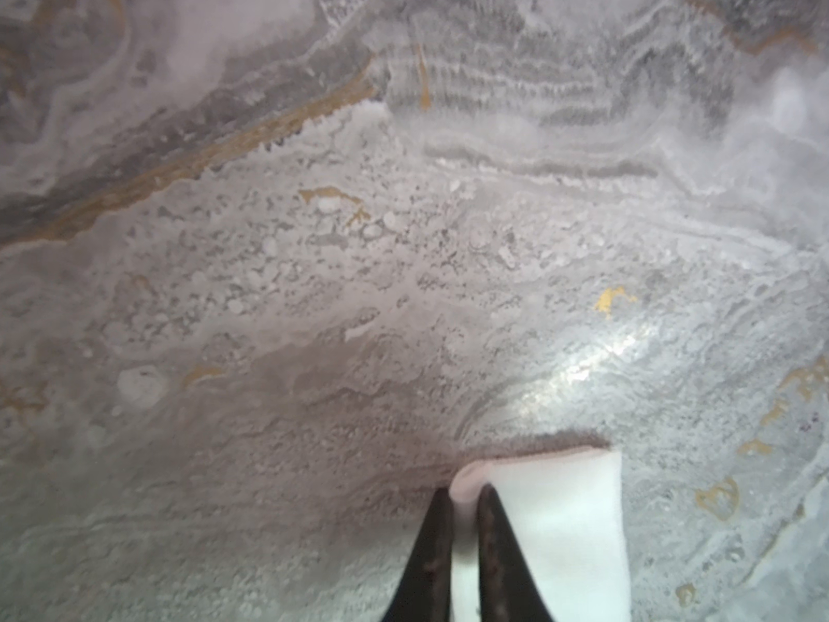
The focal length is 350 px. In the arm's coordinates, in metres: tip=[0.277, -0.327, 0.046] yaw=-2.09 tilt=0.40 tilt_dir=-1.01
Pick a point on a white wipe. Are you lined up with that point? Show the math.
White wipe: pixel (558, 491)
Going straight down, the gripper lands at: (463, 492)
Gap right in the image ≈ 0.026 m
Gap up in the image ≈ 0.001 m
Image right, in the arm's axes = (cos(yaw), sin(yaw)) = (cos(-2.09), sin(-2.09)) = (-0.496, -0.868)
Image up, in the arm's axes = (-sin(yaw), cos(yaw)) = (0.868, -0.496)
Move = gap right · image right + gap up · image up = 0.026 · (-0.496, -0.868) + 0.001 · (0.868, -0.496) = (-0.012, -0.023) m
Goal = tip + move = (0.277, -0.327) + (-0.012, -0.023) = (0.265, -0.350) m
Distance to move = √((-0.012)² + (-0.023)²) = 0.026 m
Lined up (within 0.02 m)? 0.026 ≥ 0.02, so no
